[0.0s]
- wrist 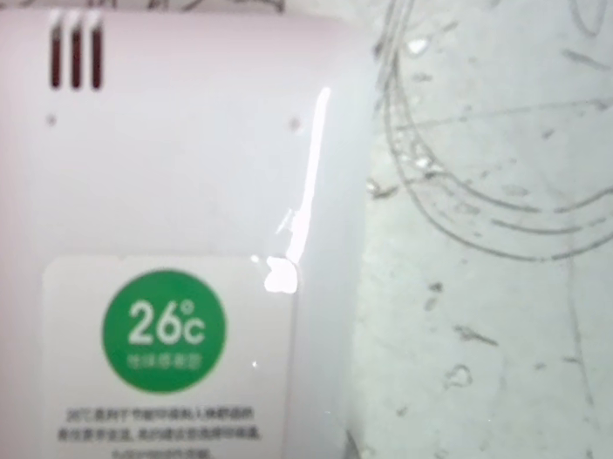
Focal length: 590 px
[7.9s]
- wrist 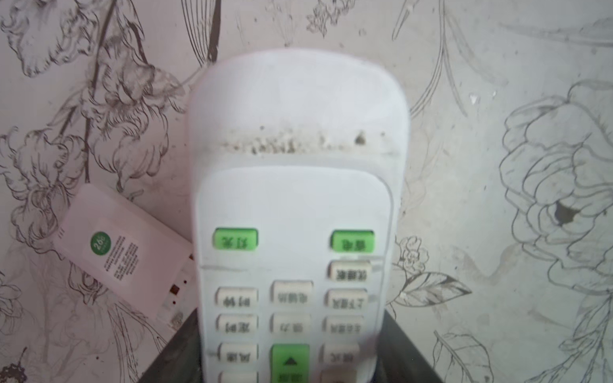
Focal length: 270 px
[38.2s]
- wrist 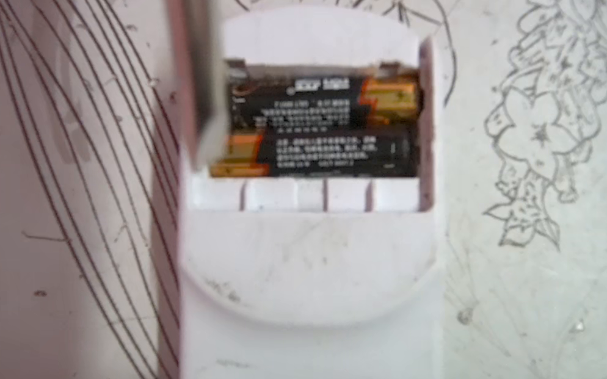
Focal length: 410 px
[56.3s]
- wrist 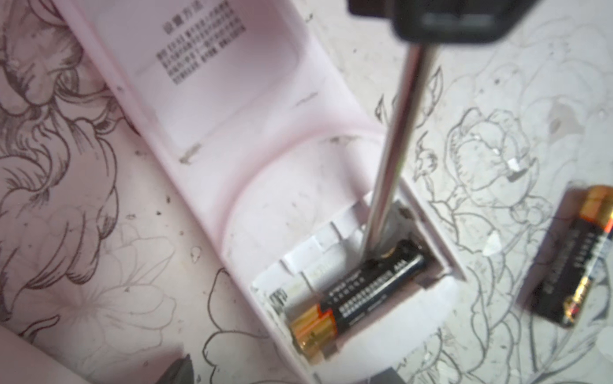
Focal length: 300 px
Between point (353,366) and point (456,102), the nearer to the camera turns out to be point (353,366).
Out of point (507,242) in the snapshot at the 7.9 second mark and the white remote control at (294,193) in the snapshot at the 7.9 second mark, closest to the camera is the white remote control at (294,193) in the snapshot at the 7.9 second mark.
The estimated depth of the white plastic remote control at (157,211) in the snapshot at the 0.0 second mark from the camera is 7.1 cm.
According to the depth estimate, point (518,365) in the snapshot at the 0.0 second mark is 11.8 cm from the camera.
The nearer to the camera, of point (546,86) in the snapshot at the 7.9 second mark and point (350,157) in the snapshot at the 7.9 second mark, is point (350,157) in the snapshot at the 7.9 second mark.
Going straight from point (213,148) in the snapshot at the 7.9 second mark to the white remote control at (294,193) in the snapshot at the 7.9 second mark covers 2.2 cm.
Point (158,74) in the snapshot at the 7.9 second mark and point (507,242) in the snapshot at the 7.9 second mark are 27.8 cm apart.
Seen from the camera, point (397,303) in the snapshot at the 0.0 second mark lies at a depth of 10.7 cm.
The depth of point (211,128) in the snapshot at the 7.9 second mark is 6.1 cm.
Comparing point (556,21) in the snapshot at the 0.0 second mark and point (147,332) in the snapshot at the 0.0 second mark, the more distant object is point (556,21) in the snapshot at the 0.0 second mark.
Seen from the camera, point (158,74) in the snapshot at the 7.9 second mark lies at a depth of 19.2 cm.
